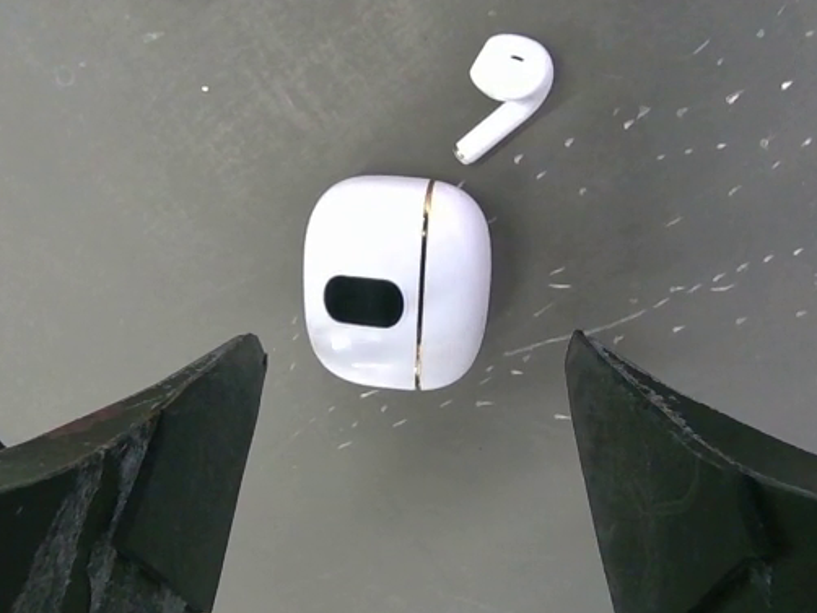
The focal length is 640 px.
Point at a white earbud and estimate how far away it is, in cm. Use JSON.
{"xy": [511, 72], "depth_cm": 14.0}
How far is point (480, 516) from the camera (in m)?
0.20
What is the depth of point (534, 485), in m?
0.19
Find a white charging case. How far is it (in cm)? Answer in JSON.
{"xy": [399, 246], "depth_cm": 14.4}
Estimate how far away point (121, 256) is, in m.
0.18
